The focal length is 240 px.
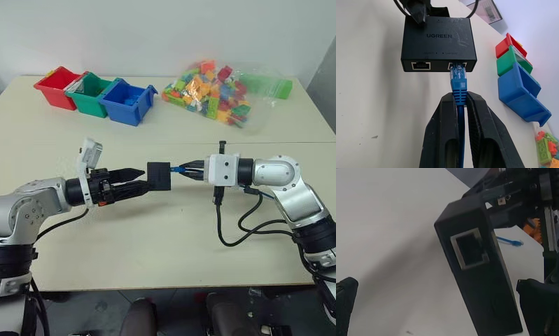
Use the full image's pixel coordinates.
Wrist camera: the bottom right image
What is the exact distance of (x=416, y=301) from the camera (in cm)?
24.9

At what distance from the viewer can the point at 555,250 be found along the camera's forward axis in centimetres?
18.9

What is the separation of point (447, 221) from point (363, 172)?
0.32m

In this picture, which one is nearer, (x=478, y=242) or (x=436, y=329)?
(x=478, y=242)

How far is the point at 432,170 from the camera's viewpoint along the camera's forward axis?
59.7 cm

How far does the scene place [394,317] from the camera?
217 millimetres

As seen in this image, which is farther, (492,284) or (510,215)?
(510,215)

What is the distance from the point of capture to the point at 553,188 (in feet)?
0.55

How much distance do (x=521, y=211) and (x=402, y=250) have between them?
168 millimetres

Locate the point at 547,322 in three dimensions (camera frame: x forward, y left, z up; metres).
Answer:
(0.081, -0.033, -0.023)

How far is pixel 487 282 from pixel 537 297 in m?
0.03

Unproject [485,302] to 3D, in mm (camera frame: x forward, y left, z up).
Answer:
(114, -18, -24)

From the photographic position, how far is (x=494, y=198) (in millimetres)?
158

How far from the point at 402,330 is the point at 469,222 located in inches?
5.75

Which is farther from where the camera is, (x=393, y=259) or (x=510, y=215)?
(x=393, y=259)

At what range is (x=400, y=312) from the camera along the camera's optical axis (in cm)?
22.6

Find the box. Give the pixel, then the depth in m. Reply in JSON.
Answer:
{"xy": [479, 274], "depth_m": 0.110}

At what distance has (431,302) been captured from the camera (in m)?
0.26
